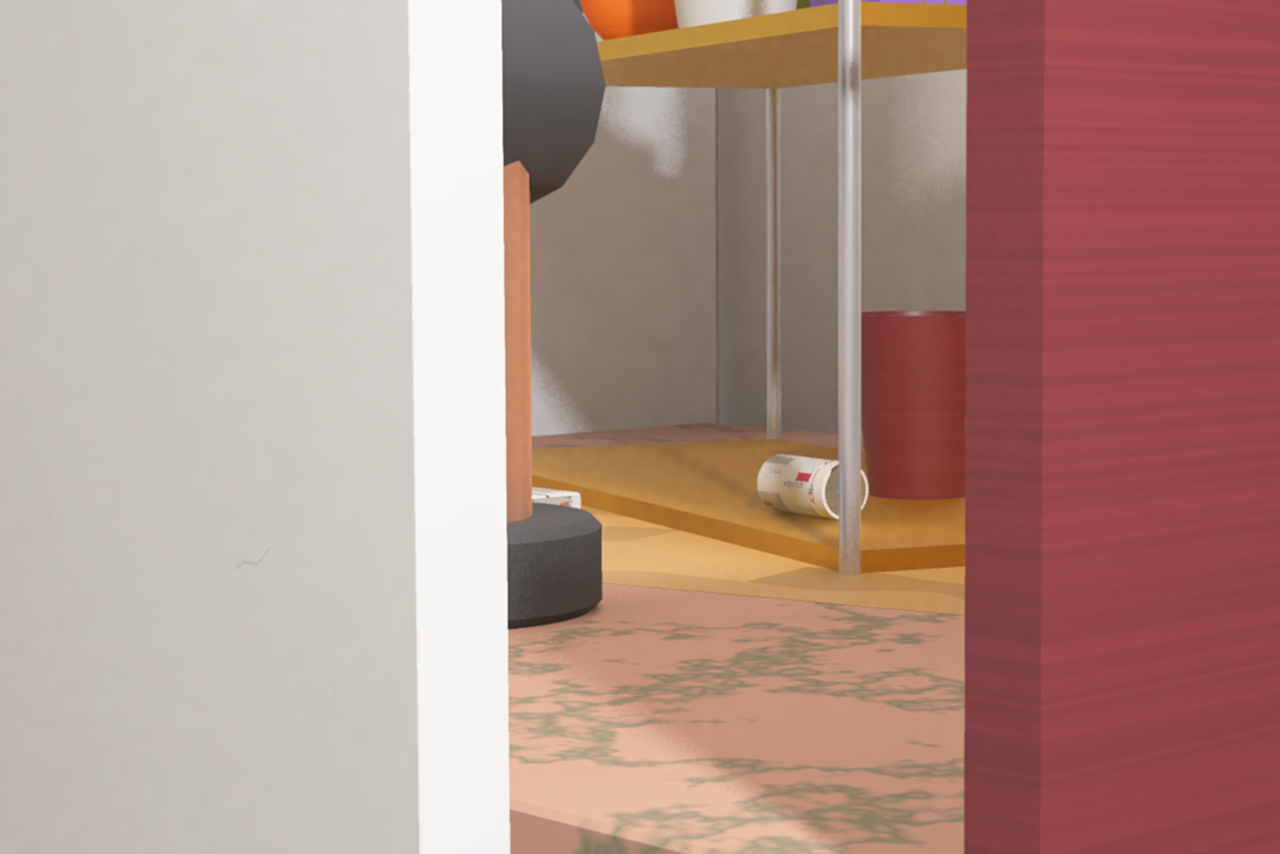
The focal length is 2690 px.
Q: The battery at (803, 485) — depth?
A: 1.21 m
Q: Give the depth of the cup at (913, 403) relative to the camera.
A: 1.28 m
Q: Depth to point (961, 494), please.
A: 1.30 m
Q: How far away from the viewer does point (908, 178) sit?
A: 1.77 m
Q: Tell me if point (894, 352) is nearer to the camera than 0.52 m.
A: no
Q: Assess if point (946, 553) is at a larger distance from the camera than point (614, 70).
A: no
